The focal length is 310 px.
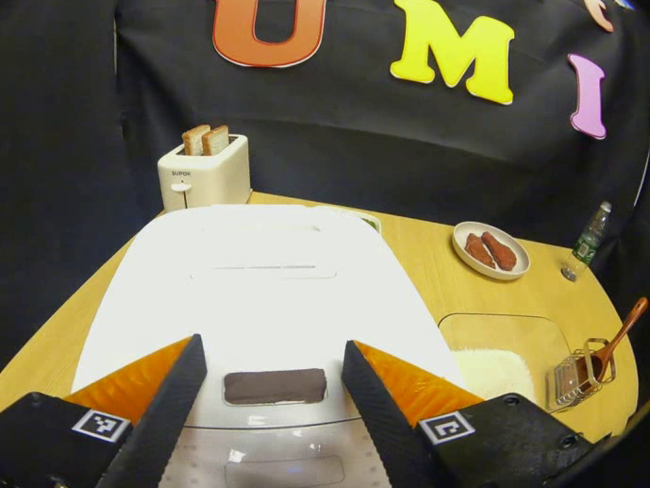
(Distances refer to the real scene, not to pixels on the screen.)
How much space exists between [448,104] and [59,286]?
1.155 m

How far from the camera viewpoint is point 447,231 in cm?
64.4

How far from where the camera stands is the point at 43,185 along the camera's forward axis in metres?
0.465

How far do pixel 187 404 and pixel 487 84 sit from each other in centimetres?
83.6

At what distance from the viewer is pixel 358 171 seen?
2.380 ft

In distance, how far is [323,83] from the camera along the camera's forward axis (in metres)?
0.600

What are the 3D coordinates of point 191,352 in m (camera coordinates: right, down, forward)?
(-0.065, 0.063, 0.132)

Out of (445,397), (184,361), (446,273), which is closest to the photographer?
(445,397)

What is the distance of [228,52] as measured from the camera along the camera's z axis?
21.43 inches

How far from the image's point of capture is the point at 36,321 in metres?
0.521

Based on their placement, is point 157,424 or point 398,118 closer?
point 157,424

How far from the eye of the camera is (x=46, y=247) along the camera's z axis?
1.717 ft

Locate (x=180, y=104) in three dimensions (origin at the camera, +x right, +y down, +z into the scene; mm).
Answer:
(-352, -399, 617)

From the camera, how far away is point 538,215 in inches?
30.58

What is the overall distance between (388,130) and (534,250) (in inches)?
19.72

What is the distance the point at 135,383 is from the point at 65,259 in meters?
0.791

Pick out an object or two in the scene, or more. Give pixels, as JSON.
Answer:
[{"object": "dark button", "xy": [275, 386]}, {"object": "closed rice cooker", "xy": [258, 281]}]

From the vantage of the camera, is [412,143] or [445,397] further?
[412,143]
